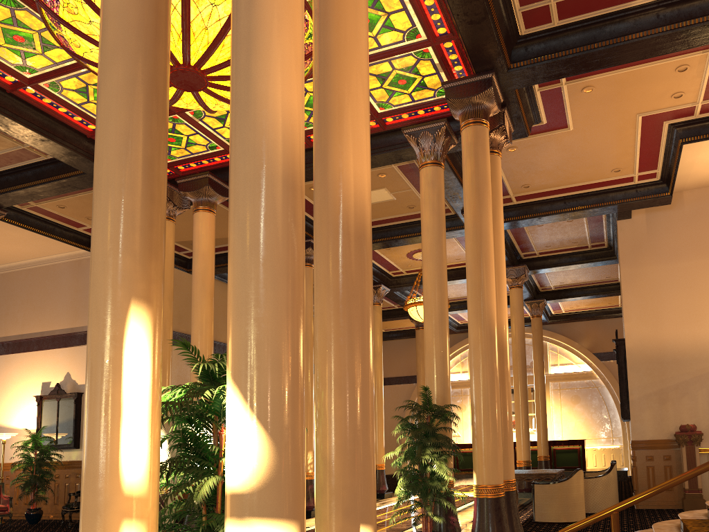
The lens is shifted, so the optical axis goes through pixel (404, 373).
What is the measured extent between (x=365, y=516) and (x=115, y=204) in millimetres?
2062

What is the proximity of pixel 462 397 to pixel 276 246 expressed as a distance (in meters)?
22.3

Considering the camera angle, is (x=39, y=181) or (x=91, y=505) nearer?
(x=91, y=505)

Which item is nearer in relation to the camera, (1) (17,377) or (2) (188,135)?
(2) (188,135)

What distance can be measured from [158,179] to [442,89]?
6083 mm

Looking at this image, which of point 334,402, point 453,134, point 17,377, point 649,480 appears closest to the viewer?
point 334,402

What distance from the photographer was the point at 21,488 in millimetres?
12776

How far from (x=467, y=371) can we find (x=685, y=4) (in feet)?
60.9

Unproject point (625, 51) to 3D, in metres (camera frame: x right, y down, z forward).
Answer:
(2.57, -3.77, 7.05)

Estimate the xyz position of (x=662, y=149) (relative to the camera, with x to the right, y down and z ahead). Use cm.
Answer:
(433, -375, 1010)

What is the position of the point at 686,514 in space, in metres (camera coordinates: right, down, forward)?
(3.38, 1.66, 7.10)

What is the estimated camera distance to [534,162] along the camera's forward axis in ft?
34.3

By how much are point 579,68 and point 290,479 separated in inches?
270

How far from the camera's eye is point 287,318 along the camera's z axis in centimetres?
265

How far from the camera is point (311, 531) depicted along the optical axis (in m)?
10.3

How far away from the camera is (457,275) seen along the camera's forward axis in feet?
54.6

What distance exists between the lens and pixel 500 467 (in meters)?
7.04

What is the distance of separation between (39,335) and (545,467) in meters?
14.5

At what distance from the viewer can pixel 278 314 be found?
104 inches

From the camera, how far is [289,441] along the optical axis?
8.52 ft

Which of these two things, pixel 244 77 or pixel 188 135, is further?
pixel 188 135

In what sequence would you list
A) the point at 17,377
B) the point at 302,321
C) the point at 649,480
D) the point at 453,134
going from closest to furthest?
1. the point at 302,321
2. the point at 453,134
3. the point at 649,480
4. the point at 17,377

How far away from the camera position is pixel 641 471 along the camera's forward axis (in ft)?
39.0
